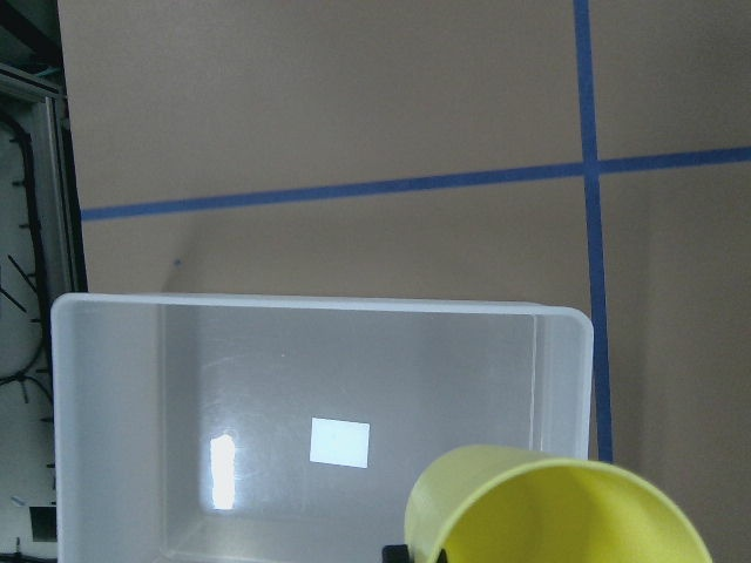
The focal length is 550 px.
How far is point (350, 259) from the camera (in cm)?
41.0
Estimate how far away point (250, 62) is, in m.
0.410
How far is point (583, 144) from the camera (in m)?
0.379
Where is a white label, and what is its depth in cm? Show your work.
Pixel: (337, 440)
Edge pixels: (311, 439), (367, 445)
Size in the image = √((367 − 311)² + (445 − 439)²) = 56 px
Actual size ≈ 4.4 cm
Depth = focal length × actual size / size in the image = 550 × 4.4 / 56 = 43.2 cm
